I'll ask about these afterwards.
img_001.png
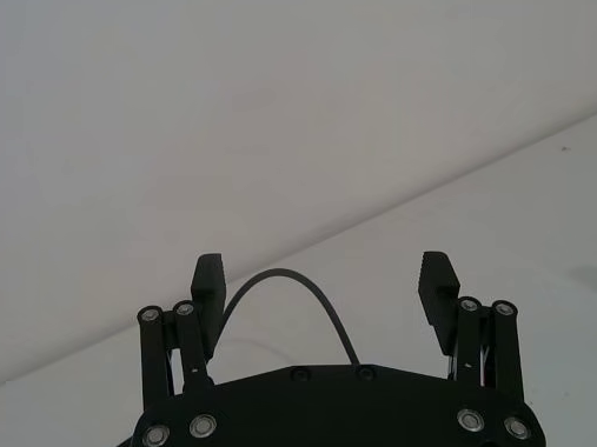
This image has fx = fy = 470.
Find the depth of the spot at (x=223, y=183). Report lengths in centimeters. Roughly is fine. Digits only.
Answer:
39
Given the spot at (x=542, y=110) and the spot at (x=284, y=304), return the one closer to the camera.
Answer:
spot at (x=284, y=304)
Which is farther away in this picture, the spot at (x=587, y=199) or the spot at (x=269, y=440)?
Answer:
spot at (x=587, y=199)
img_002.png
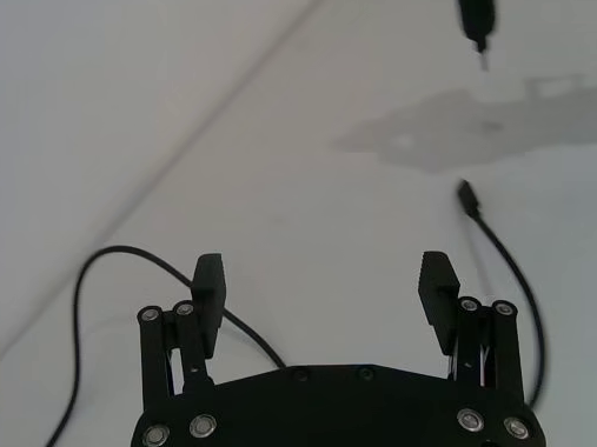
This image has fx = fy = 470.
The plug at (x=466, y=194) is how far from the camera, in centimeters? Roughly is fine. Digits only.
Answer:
33
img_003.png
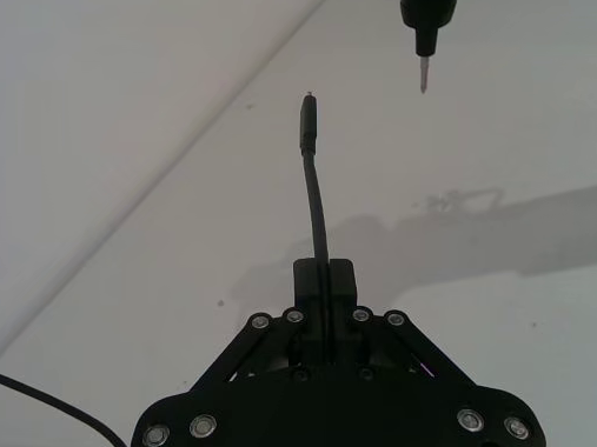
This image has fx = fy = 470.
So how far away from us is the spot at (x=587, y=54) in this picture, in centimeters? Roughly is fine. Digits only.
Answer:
51
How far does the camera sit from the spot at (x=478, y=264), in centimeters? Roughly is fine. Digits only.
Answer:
32
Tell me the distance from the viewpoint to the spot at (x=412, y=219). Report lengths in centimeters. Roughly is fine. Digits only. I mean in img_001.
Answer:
44
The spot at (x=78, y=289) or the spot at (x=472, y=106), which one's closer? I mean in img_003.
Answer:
spot at (x=78, y=289)
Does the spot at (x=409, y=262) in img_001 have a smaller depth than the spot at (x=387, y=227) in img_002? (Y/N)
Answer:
N
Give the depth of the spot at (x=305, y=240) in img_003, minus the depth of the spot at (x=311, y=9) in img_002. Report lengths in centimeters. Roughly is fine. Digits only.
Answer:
-27
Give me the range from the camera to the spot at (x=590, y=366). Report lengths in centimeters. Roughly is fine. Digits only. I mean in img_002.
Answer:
24
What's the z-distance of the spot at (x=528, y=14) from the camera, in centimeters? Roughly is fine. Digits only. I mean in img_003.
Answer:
62
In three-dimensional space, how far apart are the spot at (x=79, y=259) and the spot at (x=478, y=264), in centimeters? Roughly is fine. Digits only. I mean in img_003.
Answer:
36
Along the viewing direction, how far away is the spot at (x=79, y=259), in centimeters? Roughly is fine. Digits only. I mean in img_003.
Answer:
45
